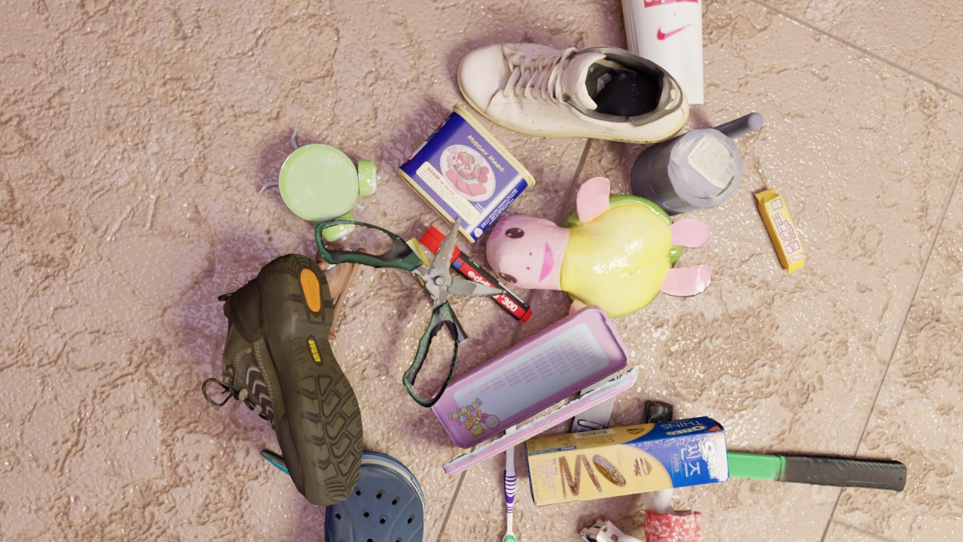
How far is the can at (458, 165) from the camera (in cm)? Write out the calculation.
Edge pixels: (427, 138), (504, 211)
True span parallel to the image plane ≈ 11.1 cm
Span in the image = √((504 - 427)² + (211 - 138)²) = 106 px
Focal length ≈ 690 px
Distance = focal length · true span / span in the image = 690 · 11.1 / 106 = 72.3 cm
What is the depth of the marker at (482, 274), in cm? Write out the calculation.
Edge pixels: (424, 232), (530, 317)
True span parallel to the image plane ≈ 14.6 cm
Span in the image = √((530 - 424)² + (317 - 232)²) = 136 px
Distance = focal length · true span / span in the image = 690 · 14.6 / 136 = 74.1 cm
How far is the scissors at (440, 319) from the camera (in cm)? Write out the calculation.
Edge pixels: (319, 222), (434, 404)
True span parallel to the image plane ≈ 21.9 cm
Span in the image = √((434 - 319)² + (404 - 222)²) = 215 px
Distance = focal length · true span / span in the image = 690 · 21.9 / 215 = 70.3 cm
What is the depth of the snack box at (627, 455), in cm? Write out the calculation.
Edge pixels: (529, 473), (726, 447)
True span parallel to the image plane ≈ 21.0 cm
Span in the image = √((726 - 529)² + (473 - 447)²) = 199 px
Distance = focal length · true span / span in the image = 690 · 21.0 / 199 = 72.8 cm
